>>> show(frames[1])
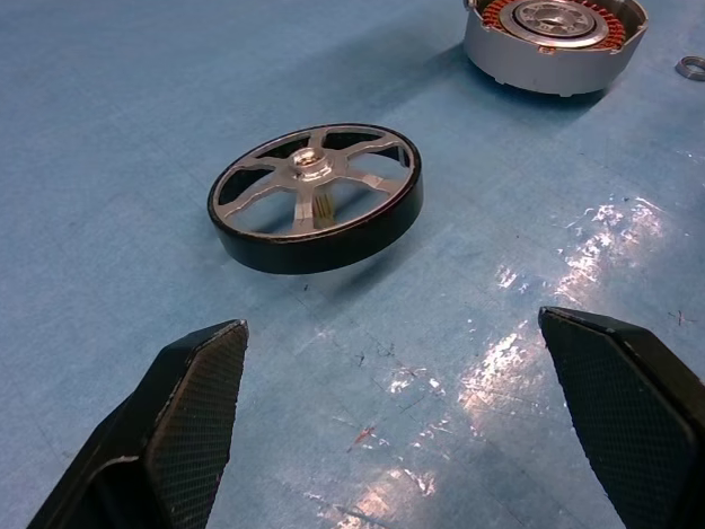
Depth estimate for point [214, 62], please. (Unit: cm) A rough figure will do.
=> About 26 cm from the camera.
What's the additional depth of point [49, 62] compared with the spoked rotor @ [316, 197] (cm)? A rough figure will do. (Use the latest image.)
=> It's 8 cm farther away.
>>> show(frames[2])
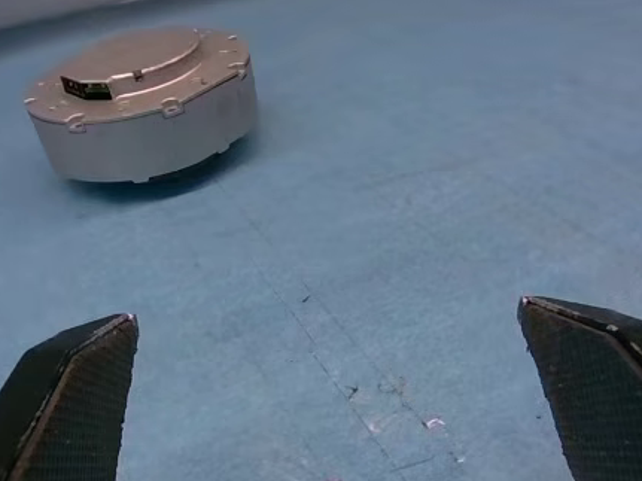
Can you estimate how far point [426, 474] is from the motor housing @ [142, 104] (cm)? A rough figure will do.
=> That's roughly 17 cm.
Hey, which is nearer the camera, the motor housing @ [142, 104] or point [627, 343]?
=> Point [627, 343] is nearer.
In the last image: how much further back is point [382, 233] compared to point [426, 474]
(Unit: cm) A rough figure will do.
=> Around 8 cm, I think.
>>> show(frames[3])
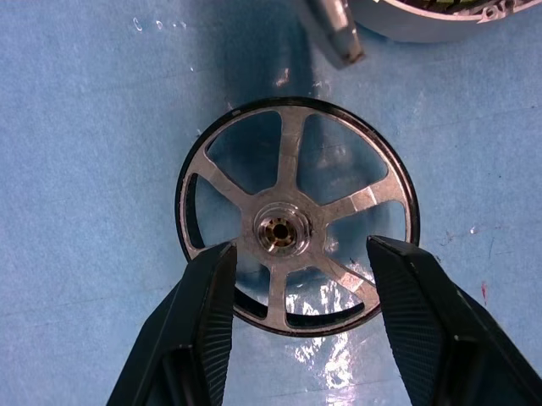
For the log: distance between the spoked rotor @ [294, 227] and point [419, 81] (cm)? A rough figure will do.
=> They're about 7 cm apart.
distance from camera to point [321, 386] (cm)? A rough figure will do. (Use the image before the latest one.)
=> About 17 cm from the camera.
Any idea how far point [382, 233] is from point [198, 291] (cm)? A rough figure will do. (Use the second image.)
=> Roughly 7 cm.
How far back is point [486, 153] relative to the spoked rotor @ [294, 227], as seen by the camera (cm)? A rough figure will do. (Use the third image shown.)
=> 2 cm behind.
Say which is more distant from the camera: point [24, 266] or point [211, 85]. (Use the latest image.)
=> My answer is point [24, 266].
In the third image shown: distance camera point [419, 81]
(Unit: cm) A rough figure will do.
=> Estimated at 12 cm.
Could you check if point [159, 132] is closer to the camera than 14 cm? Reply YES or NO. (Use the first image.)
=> NO
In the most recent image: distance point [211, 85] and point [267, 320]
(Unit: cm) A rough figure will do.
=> About 9 cm apart.
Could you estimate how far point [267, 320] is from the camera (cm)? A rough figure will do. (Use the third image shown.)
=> It's roughly 12 cm from the lens.
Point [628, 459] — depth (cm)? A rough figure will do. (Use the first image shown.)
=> It's about 7 cm away.
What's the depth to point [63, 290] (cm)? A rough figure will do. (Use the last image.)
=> Depth: 16 cm.
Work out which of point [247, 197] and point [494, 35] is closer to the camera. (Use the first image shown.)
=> Going with point [247, 197].
